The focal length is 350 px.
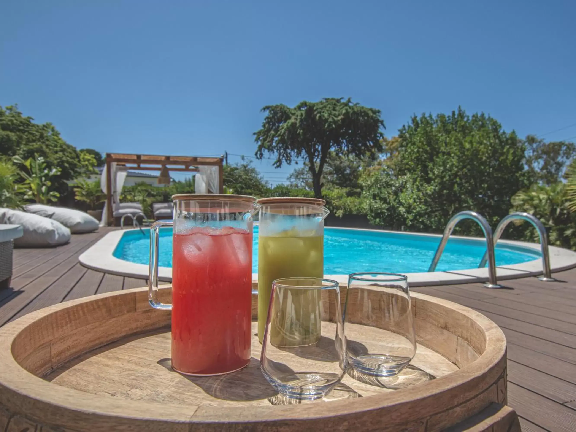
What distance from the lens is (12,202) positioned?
327 inches

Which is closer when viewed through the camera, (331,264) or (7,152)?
(331,264)

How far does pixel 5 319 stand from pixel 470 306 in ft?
9.84

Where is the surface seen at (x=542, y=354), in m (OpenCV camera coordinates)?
(1.20, 0.65, 1.63)

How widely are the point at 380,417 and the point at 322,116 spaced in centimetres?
1961

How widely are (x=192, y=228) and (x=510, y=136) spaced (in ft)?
39.0

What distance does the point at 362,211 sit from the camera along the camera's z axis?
1409cm

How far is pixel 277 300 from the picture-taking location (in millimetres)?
574

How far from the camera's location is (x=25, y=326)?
1.99ft

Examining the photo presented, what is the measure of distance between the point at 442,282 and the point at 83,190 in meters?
16.4

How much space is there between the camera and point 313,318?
610mm

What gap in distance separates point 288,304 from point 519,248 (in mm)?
7183

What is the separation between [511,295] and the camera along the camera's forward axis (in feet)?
9.27

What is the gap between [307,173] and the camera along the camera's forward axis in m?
37.4

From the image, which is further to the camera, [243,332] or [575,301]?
[575,301]

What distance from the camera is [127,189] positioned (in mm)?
17877

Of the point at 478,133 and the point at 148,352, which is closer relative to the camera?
the point at 148,352

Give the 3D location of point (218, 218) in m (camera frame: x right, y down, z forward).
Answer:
(-0.13, 0.00, 0.66)

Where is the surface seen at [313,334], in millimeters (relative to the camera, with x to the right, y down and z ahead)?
(44, 203, 604)

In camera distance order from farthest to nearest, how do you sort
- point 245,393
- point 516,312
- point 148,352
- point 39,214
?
point 39,214
point 516,312
point 148,352
point 245,393

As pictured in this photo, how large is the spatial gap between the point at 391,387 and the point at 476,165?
10.9 metres

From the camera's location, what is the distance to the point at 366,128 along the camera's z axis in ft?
63.7

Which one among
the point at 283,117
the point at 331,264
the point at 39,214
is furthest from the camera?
the point at 283,117
